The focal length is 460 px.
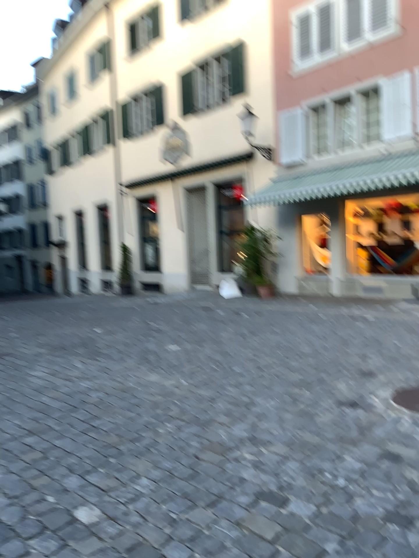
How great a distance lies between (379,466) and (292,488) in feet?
1.98

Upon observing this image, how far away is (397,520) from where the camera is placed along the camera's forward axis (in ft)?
7.09

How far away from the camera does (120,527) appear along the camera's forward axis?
2139mm

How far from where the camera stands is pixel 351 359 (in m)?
4.95

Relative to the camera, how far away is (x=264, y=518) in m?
2.18

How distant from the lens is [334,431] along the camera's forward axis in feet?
10.5

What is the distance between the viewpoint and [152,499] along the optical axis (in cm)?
236

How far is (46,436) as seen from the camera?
318 centimetres

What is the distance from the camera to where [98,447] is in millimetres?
2986

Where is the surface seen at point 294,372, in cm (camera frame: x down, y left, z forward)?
(100, -86, 462)

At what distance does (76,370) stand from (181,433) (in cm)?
208

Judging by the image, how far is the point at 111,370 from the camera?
4.88 metres

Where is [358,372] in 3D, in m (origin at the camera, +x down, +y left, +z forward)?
(0.97, -1.45, 4.51)

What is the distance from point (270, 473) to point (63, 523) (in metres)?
1.12

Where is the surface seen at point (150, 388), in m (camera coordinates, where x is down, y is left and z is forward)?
(1.06, 0.53, 4.27)
